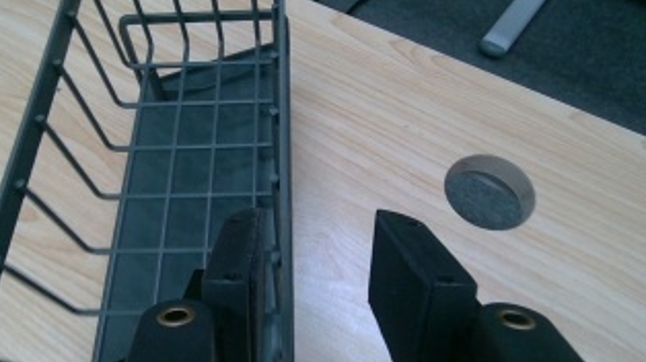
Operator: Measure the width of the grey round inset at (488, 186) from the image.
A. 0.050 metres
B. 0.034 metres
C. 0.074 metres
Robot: A
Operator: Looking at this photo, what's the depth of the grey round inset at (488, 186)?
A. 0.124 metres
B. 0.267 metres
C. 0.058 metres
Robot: B
